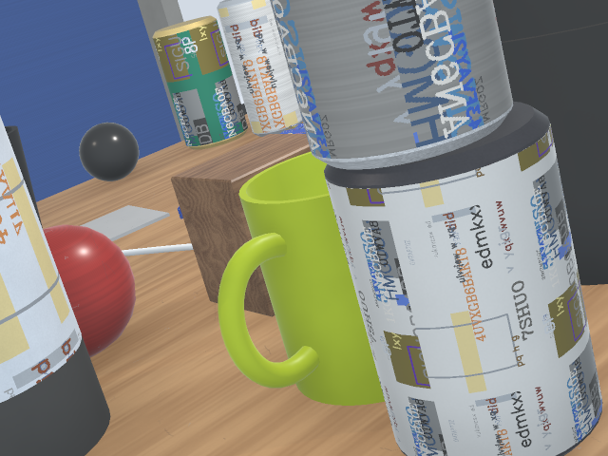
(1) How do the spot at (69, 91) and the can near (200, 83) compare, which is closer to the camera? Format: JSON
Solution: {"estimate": "can near (200, 83)"}
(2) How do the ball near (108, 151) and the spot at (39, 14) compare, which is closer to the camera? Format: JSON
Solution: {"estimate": "ball near (108, 151)"}
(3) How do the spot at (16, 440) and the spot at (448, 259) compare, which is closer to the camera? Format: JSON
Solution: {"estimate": "spot at (448, 259)"}
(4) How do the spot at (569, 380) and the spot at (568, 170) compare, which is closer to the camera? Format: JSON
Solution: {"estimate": "spot at (569, 380)"}
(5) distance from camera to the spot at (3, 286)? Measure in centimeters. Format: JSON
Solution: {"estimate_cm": 36.6}
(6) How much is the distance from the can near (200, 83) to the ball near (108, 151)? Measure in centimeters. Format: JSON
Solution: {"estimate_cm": 11.4}
